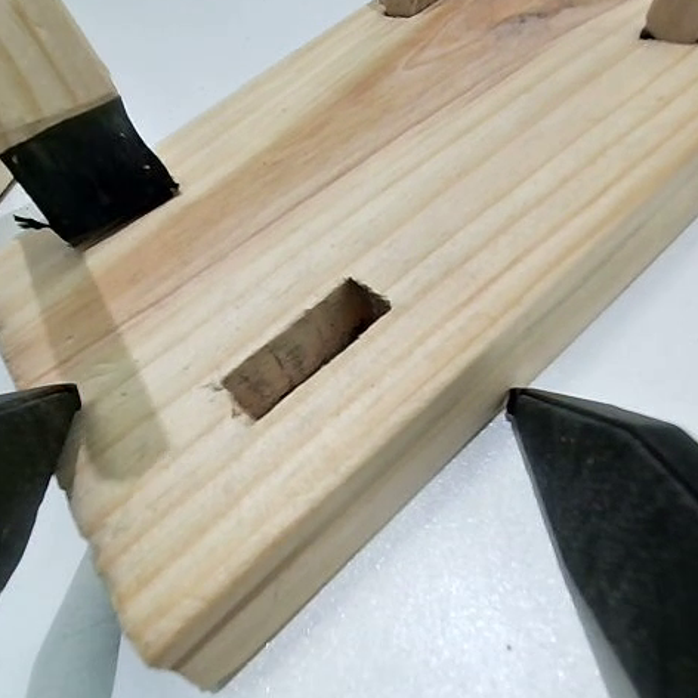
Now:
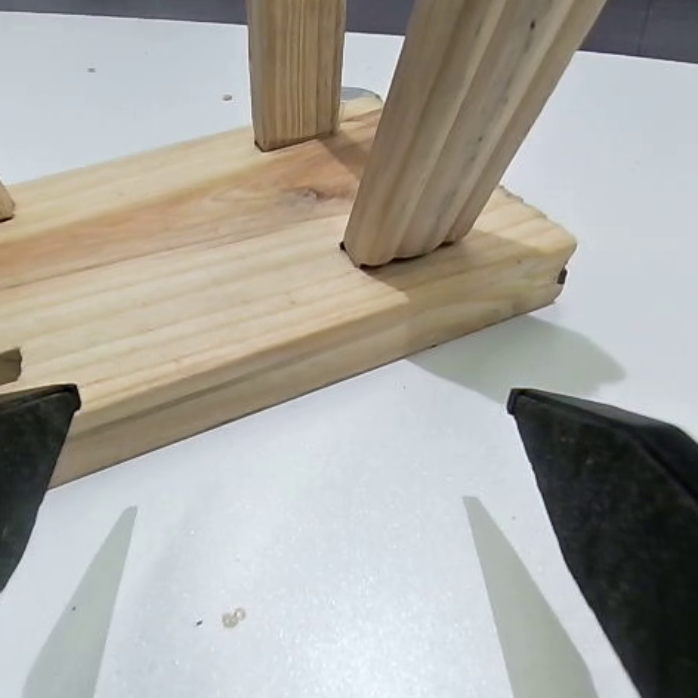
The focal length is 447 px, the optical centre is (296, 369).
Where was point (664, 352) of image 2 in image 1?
out of view
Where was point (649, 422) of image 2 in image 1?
on the gripper
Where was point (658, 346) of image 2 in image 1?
out of view
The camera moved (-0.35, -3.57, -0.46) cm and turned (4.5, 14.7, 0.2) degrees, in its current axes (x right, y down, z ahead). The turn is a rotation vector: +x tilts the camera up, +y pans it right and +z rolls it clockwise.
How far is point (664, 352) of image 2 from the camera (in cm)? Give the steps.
In image 1: out of view, so can't triangulate
Estimated depth ~ 14.7 cm
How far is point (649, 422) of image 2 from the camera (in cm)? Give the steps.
In image 1: it moves with the camera, so can't triangulate
Estimated depth ~ 6.8 cm
